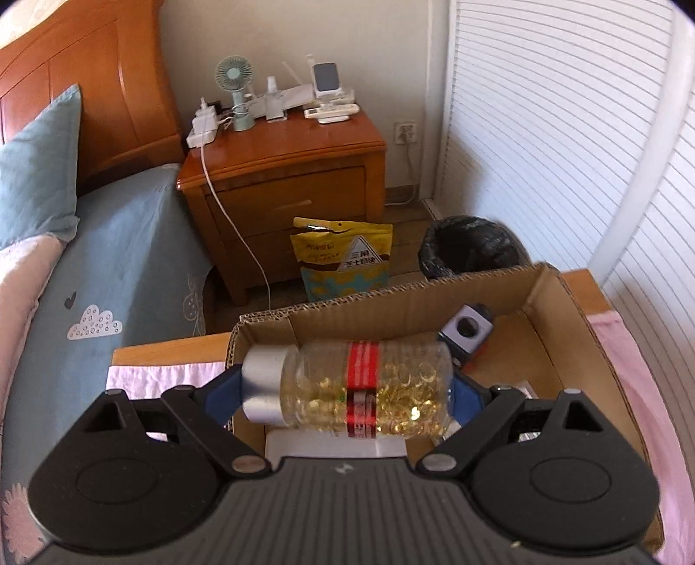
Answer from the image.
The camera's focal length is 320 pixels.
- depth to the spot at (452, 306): 24 cm.
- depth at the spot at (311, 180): 68 cm.
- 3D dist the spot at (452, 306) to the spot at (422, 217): 104 cm.
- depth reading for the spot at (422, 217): 121 cm.
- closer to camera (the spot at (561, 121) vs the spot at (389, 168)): The spot at (561, 121).
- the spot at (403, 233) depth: 117 cm.
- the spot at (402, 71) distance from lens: 86 cm.
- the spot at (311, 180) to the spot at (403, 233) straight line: 56 cm.
